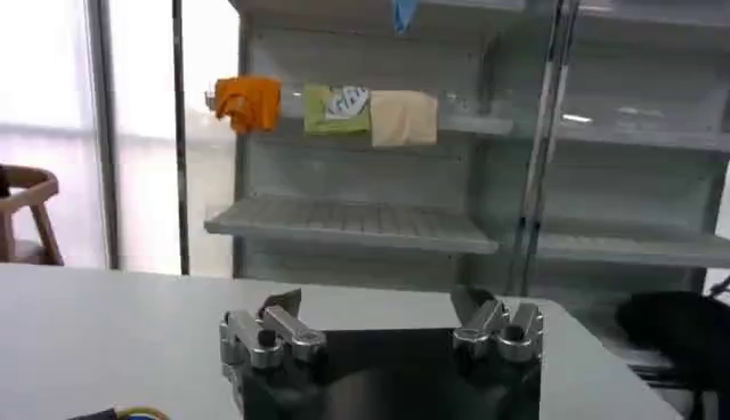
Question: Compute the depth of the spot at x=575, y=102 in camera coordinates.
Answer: 118.0 centimeters

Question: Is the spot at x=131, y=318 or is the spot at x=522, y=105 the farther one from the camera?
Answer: the spot at x=522, y=105

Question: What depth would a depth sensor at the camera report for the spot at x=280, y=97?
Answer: 108.1 centimeters

